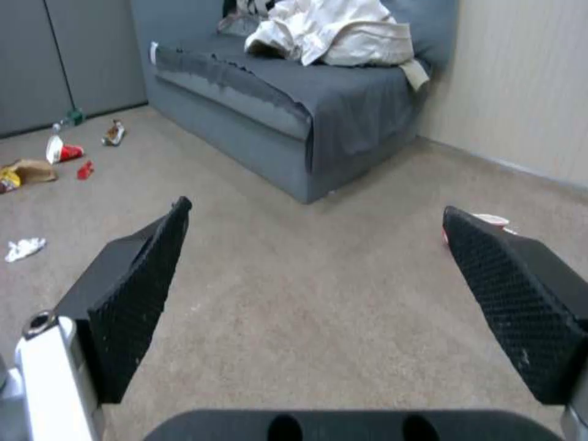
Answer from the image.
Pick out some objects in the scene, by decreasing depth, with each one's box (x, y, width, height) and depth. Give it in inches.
green plastic bottle: [53, 108, 33, 25], 61.8 in
brown candy wrapper: [102, 119, 24, 27], 55.3 in
red and white cup: [46, 135, 39, 29], 48.5 in
red crumpled wrapper: [77, 160, 17, 20], 46.6 in
brown paper bag: [6, 159, 51, 25], 44.2 in
white cloth: [245, 0, 184, 90], 40.6 in
gray blanket: [157, 36, 267, 137], 36.1 in
white crumpled tissue: [5, 238, 41, 25], 32.8 in
gray sofa: [132, 0, 324, 203], 32.6 in

